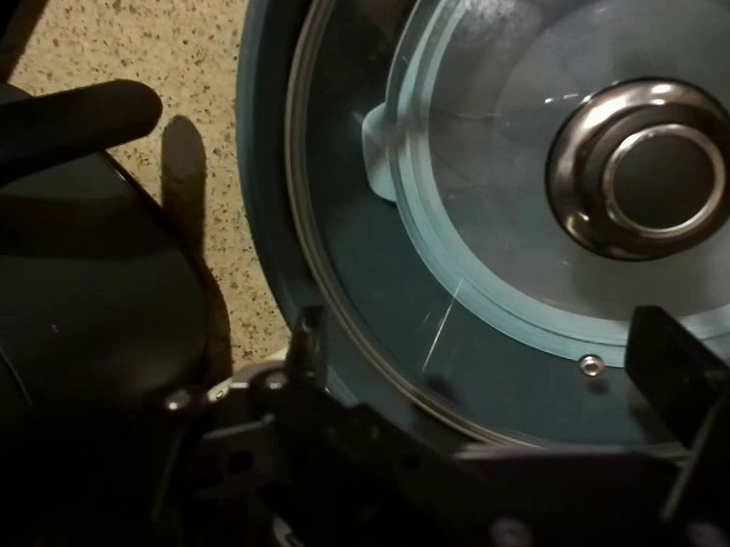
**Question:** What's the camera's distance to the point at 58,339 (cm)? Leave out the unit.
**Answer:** 28.8

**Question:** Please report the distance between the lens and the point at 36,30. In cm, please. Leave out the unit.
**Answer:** 38.4

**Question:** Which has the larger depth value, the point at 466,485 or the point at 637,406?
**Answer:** point at 637,406

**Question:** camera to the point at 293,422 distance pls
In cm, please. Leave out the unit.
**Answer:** 10.2

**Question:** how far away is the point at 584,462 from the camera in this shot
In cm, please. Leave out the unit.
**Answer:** 9.5

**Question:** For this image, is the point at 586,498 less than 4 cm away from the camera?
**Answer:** No.

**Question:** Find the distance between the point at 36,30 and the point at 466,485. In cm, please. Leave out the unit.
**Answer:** 43.3

